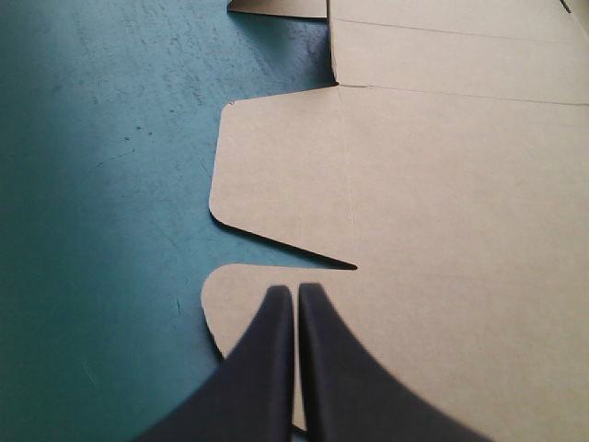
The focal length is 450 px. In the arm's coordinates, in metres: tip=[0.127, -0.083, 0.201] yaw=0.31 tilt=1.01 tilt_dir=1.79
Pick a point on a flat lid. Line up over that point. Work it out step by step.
Flat lid: pixel (442, 231)
Spot straight below the gripper: (257, 425)
Offset right in the picture ≈ 0.125 m
Offset up in the picture ≈ 0.123 m
Picture right, in the arm's axes = (cos(yaw), sin(yaw)) = (cos(0.31), sin(0.31)) = (0.952, 0.305)
Picture up, in the arm's axes = (-sin(yaw), cos(yaw)) = (-0.305, 0.952)
Move = offset right * picture right + offset up * picture up = 0.125 * (0.952, 0.305) + 0.123 * (-0.305, 0.952) = (0.081, 0.155) m
Target = tip + move = (0.127, -0.083) + (0.081, 0.155) = (0.208, 0.072) m
Length of the move = sqrt(0.081^2 + 0.155^2) = 0.175 m
Lined up before moving (within 0.02 m)? 0.175 >= 0.02, so no
